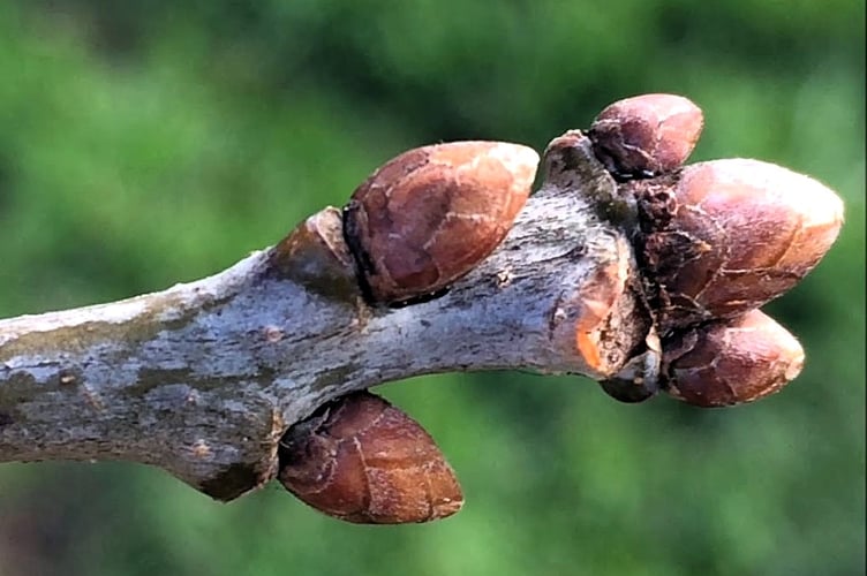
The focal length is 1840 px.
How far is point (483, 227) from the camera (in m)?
0.063
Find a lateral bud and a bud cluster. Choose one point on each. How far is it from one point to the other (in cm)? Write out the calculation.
Lateral bud: at (436, 216), depth ~ 6.3 cm
Bud cluster: at (713, 249), depth ~ 6.6 cm
Gap in the image plane ~ 1.0 cm
Depth gap = 6.6 - 6.3 = 0.3 cm
Total distance = sqrt(gap in the image plane**2 + depth gap**2) = sqrt(1.0**2 + 0.3**2) = 1.0 cm
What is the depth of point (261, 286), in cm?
6.5
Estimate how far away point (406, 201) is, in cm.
6.3
